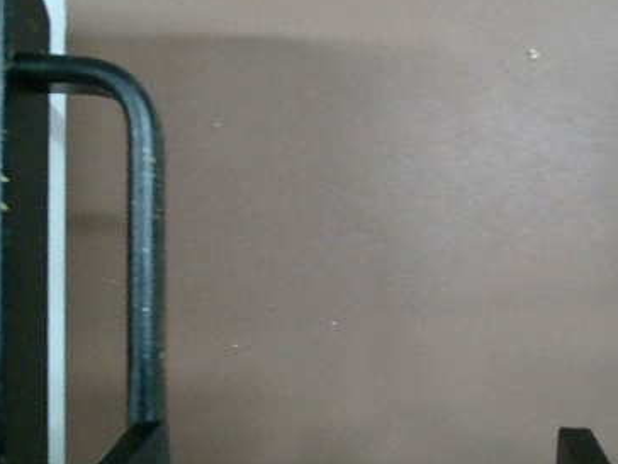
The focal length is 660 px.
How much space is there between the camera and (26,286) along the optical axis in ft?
0.51

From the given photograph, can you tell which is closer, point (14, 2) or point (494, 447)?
point (14, 2)

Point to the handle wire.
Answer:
(146, 245)

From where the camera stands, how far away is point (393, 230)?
12.38 inches

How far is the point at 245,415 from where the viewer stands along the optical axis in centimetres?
31.2

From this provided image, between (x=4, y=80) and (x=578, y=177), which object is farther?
(x=578, y=177)

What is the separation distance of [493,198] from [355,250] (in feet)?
0.24

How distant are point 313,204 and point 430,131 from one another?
0.07 metres

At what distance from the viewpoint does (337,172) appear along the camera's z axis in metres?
0.32

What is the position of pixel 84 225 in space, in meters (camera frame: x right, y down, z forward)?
(-0.101, -0.003, 0.318)

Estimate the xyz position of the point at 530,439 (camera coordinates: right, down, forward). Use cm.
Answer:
(10.7, 10.0, 30.8)

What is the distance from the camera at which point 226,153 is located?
31.8 cm

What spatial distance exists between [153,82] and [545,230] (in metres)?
0.20

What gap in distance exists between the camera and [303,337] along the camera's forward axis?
31.3cm

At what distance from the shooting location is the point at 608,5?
0.32m

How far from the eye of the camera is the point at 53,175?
168mm

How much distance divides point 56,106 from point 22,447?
0.271 feet
